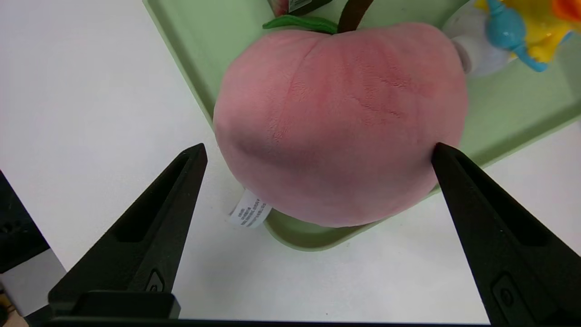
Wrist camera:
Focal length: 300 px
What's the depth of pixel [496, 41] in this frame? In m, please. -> 0.155 m
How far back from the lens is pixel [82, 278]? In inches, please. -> 2.6 in
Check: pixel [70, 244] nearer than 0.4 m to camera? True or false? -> True
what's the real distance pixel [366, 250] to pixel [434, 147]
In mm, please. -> 100 mm
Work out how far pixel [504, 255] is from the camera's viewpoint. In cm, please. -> 8.0 cm
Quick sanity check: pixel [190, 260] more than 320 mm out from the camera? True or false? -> False
